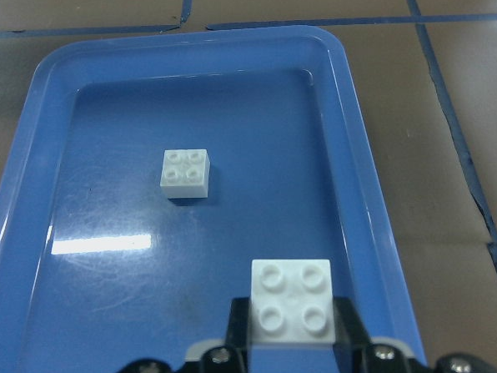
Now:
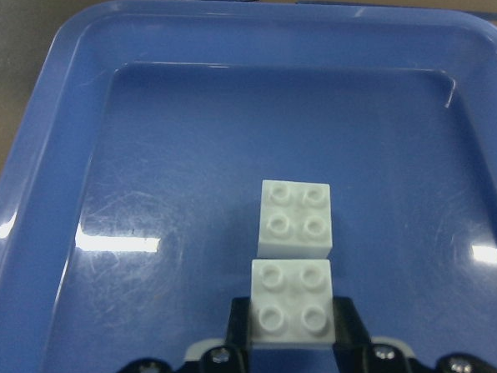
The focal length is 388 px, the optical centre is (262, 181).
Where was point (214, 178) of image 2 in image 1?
[142, 153]
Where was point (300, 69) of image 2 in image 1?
[204, 76]
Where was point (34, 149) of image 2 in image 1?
[25, 143]
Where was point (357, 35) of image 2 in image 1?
[237, 49]
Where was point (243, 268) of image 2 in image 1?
[157, 204]
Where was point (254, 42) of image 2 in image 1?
[168, 61]
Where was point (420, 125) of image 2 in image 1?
[282, 107]
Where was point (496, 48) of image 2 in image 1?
[328, 49]
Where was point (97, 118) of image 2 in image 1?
[67, 122]
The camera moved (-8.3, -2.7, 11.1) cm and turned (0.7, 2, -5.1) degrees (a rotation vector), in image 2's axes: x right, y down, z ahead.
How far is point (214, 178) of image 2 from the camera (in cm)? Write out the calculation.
Match in image 1: (142, 153)
Lens distortion: small
Without the rotation = (142, 153) rotated by (-0.7, -2, 5.1) degrees = (130, 146)
Shift in x = 130 − 214 = -84 px
Pixels from centre = 130 − 262 = -132 px
Depth = (focal length × move right − pixels from centre × move ahead) / shift = (388 × (-8.3) − (-132) × 11.1) / (-84) = (-3220.4 − (-1465.2)) / (-84) = -1755.2 / (-84) = 20.9 cm
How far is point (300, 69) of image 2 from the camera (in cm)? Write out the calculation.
Match in image 1: (204, 76)
Lens distortion: small
Without the rotation = (204, 76) rotated by (-0.7, -2, 5.1) degrees = (200, 75)
Shift in x = 200 − 300 = -100 px
Pixels from centre = 200 − 262 = -62 px
Depth = (focal length × move right − pixels from centre × move ahead) / shift = (388 × (-8.3) − (-62) × 11.1) / (-100) = (-3220.4 − (-688.2)) / (-100) = -2532.2 / (-100) = 25.3 cm
